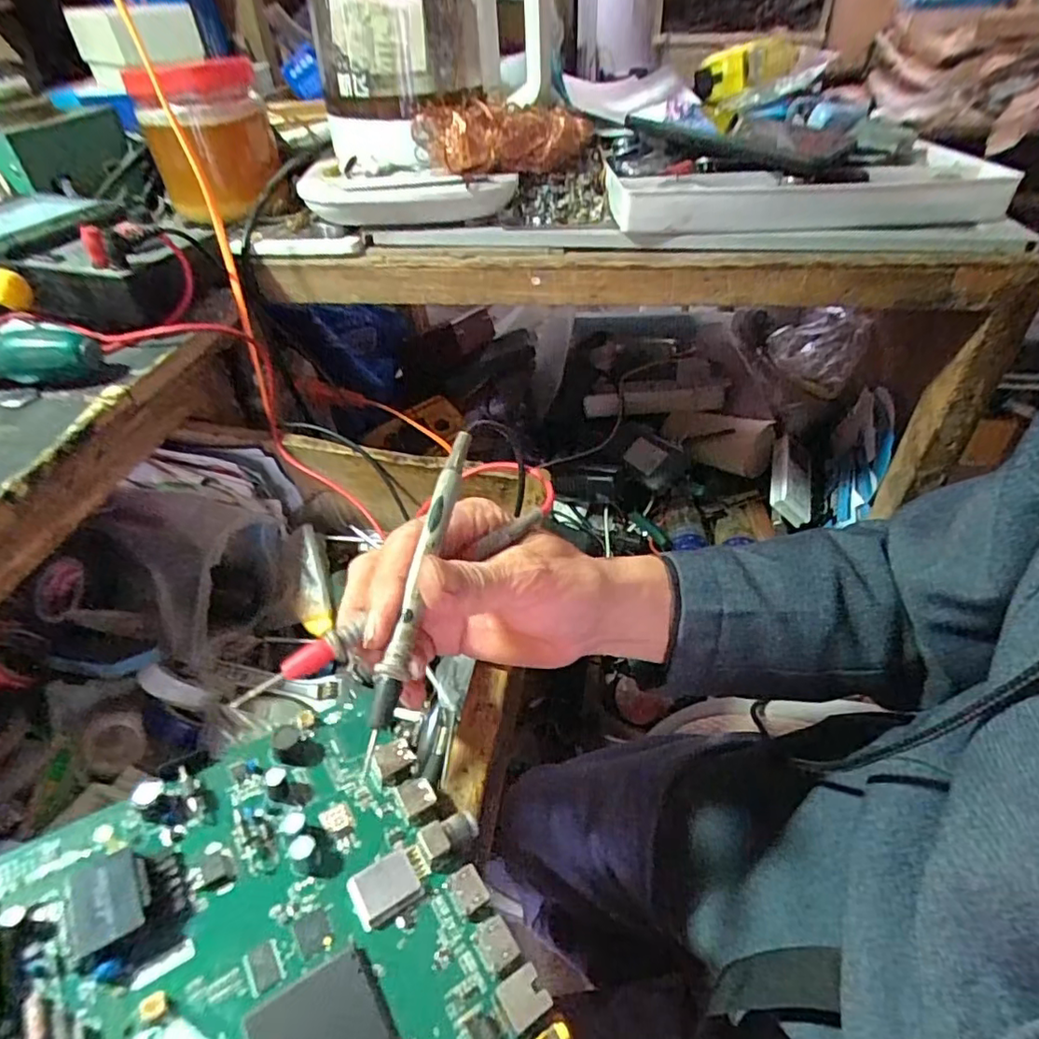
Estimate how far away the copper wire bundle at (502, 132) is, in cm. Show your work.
Edge pixels: (414, 138), (593, 135)
Physical span across the view ≈ 13.4 cm
Apparent span = √((593 − 414)² + (138 − 135)²) = 179 px
Focal length ≈ 600 px
Depth = focal length × physical span / apparent span = 600 × 13.4 / 179 = 44.9 cm
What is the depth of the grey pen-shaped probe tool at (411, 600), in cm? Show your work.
Edge pixels: (470, 434), (363, 767)
Physical span across the view ≈ 14.0 cm
Apparent span = √((470 − 363)² + (767 − 434)²) = 350 px
Depth = focal length × physical span / apparent span = 600 × 14.0 / 350 = 24.0 cm
